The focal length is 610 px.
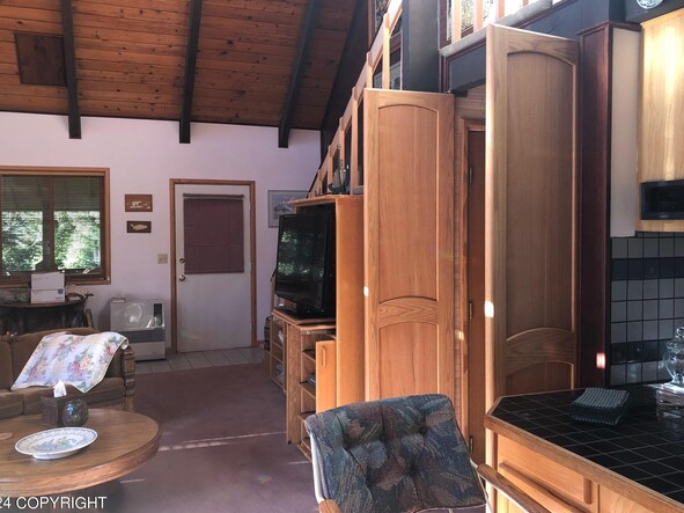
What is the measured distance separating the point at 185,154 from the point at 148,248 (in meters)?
1.17

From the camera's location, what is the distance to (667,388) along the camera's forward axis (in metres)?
2.04

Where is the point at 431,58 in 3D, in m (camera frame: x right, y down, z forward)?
(0.50, -1.12, 3.45)

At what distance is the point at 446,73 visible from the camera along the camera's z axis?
3.40 metres

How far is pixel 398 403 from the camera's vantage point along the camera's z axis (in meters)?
1.96

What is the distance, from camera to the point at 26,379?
3911mm

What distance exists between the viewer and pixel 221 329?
24.1 feet

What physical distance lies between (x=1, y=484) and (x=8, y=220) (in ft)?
15.9

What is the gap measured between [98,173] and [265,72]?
217 centimetres

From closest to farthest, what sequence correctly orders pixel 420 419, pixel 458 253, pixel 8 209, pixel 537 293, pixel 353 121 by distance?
pixel 420 419
pixel 537 293
pixel 458 253
pixel 353 121
pixel 8 209

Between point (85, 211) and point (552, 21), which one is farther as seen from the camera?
point (85, 211)

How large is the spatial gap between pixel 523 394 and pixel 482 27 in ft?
6.16

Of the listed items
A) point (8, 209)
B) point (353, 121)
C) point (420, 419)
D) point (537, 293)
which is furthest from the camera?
point (8, 209)

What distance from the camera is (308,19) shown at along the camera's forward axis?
6.22m

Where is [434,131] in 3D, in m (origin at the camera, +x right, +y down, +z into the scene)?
(0.47, -0.64, 3.12)

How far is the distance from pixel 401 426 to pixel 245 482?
1861mm

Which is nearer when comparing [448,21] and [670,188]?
[670,188]

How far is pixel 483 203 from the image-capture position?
3346mm

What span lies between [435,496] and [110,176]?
5884mm

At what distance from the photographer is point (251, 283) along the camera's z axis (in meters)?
7.46

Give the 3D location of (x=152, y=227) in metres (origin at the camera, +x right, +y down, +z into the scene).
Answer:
(-2.17, -0.33, 6.95)

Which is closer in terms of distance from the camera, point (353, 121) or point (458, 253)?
point (458, 253)

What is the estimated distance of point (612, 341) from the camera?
7.45ft
